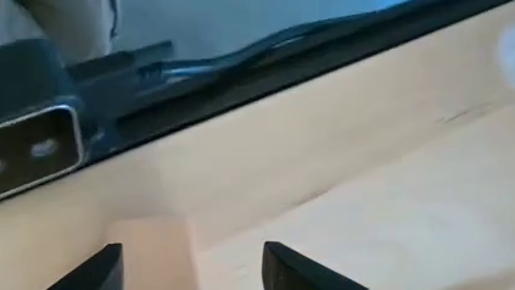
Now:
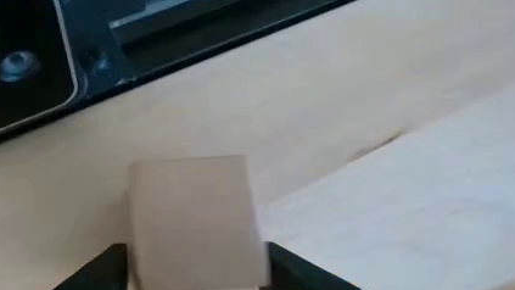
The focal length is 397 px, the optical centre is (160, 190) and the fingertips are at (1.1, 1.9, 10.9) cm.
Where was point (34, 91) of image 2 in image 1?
[51, 161]
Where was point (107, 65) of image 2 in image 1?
[103, 136]
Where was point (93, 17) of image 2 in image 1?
[96, 107]
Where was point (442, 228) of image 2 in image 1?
[346, 263]
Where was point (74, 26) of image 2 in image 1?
[84, 116]
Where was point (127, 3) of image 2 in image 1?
[122, 95]
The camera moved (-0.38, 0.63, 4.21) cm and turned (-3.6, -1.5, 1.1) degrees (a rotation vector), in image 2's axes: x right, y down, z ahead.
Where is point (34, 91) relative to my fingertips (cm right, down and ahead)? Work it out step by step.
In image 1: (51, 161)
Lens distortion: small
Without the rotation = (51, 161) rotated by (3.6, 1.5, -1.1) degrees = (61, 138)
Disparity in y = 138 - 91 = 47 px
Pixels from centre = 138 - 190 = -52 px
Depth = (focal length · move down - pixels from centre · move ahead) / disparity = (397 · 0.63 - (-52) · 4.21) / 47 = (250.11 - (-218.92)) / 47 = 469.03 / 47 = 10.0 cm
Right of the camera = (x - centre x) · depth / focal length = (34 - 160) · 10.0 / 397 = -3.2 cm
Down from the camera = (y - centre y) · depth / focal length = (91 - 190) · 10.0 / 397 = -2.5 cm
From the fingertips = (right, down, depth) - fingertips = (-3.2, -2.5, 10.0) - (1.1, 1.9, 10.9) = (-4.3, -4.4, -0.9) cm
Would the fingertips close on that exact spot? no
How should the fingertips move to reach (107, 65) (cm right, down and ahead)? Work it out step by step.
In image 1: (103, 136)
Lens distortion: small
Without the rotation = (103, 136) rotated by (3.6, 1.5, -1.1) degrees = (112, 112)
Disparity in y = 112 - 65 = 47 px
Pixels from centre = 112 - 190 = -78 px
Depth = (focal length · move down - pixels from centre · move ahead) / disparity = (397 · 0.63 - (-78) · 4.21) / 47 = (250.11 - (-328.38)) / 47 = 578.49 / 47 = 12.3 cm
Right of the camera = (x - centre x) · depth / focal length = (107 - 160) · 12.3 / 397 = -1.6 cm
Down from the camera = (y - centre y) · depth / focal length = (65 - 190) · 12.3 / 397 = -3.9 cm
From the fingertips = (right, down, depth) - fingertips = (-1.6, -3.9, 12.3) - (1.1, 1.9, 10.9) = (-2.7, -5.8, 1.4) cm
Would the fingertips close on that exact spot? no
